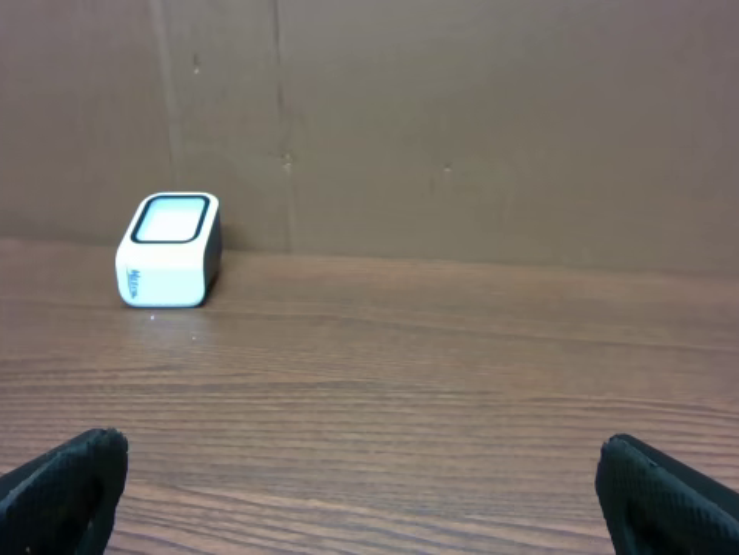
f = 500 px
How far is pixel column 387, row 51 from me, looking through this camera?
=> About 0.533 m.
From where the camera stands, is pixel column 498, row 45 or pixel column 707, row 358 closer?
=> Pixel column 707, row 358.
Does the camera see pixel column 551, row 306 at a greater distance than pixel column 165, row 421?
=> Yes.
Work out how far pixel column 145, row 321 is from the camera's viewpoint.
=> About 0.489 m.
